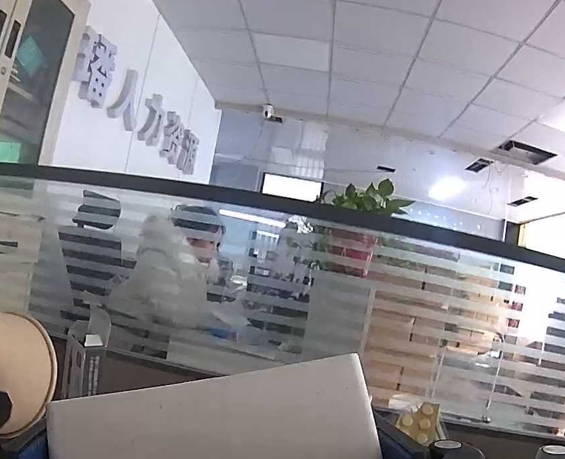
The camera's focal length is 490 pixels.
Query: Distance of the white plastic plate at (211,436) relative to the point at (317,126) in meters? Digits only.
Result: 5.23
Query: I want to know how far the white plastic plate at (211,436) is from the camera. Use meters. Digits only.
Result: 0.10
Query: Tell me how much more distant the point at (246,51) is than the point at (307,303). Use meters. Digits only.
Result: 3.20
Query: Does the point at (317,126) fall at a range of less than 8 m from the camera?
Result: Yes
